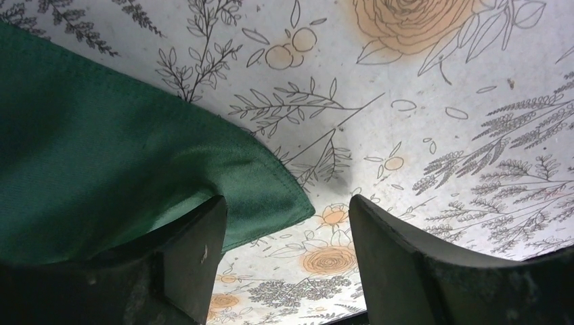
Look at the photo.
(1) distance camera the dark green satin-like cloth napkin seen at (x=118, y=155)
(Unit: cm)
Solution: 12.0
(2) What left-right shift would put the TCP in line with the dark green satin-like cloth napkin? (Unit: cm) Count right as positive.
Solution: -7.0
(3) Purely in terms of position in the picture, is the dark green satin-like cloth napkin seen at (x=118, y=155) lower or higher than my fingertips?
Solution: higher
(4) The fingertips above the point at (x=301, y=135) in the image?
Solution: no
